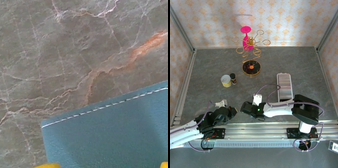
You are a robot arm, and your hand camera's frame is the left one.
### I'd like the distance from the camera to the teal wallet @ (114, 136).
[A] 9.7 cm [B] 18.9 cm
A

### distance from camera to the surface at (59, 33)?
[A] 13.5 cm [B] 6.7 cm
A

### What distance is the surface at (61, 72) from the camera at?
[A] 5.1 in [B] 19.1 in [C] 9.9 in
A

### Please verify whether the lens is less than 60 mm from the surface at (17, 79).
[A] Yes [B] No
B

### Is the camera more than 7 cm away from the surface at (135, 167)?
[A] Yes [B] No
A

